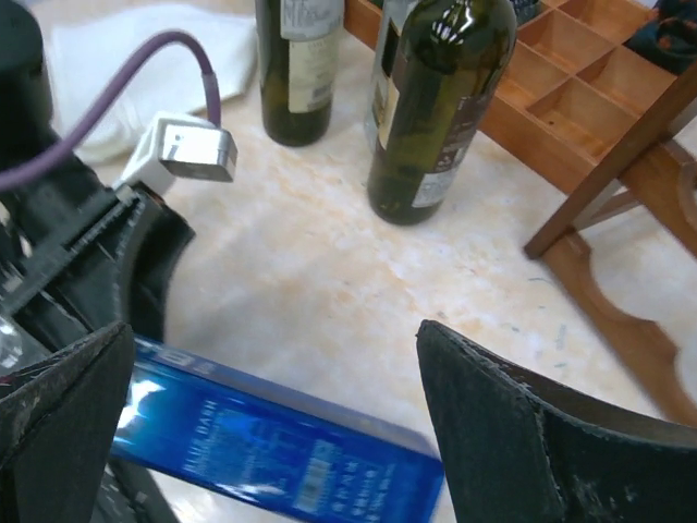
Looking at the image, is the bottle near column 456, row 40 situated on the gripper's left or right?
right

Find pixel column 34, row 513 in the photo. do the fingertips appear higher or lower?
higher

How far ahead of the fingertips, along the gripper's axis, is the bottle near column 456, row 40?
approximately 8.3 in

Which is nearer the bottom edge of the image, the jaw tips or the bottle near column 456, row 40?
the jaw tips

